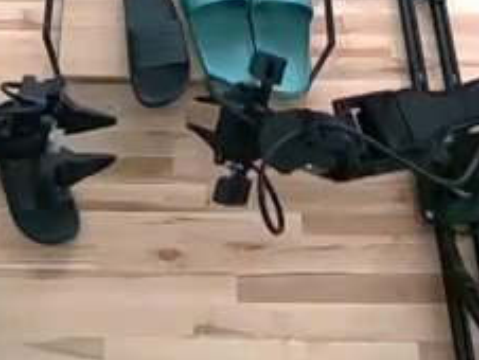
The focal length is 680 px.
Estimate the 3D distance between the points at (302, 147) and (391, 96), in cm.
11.8
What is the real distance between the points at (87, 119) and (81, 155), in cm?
8.4
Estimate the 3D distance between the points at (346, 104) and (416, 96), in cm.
6.8
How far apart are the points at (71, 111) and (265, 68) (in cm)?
27.1
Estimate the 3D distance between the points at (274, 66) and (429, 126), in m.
0.178
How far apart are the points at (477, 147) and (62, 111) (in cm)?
55.0
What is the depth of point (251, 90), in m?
0.765
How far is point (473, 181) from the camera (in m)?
0.890
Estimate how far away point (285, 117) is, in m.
0.654
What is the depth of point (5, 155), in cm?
83.4
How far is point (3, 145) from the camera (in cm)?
82.9
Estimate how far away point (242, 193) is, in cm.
77.2
